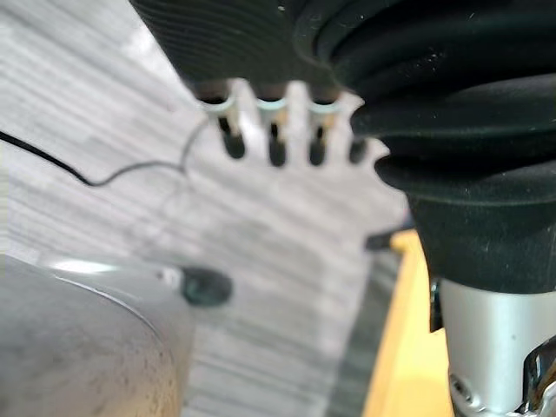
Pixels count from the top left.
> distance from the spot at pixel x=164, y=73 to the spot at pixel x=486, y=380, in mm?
About 673 mm, straight-line.
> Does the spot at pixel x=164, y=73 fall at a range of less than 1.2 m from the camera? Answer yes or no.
Yes
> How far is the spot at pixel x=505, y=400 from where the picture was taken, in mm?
68 mm, roughly.
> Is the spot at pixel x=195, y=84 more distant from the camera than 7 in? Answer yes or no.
No
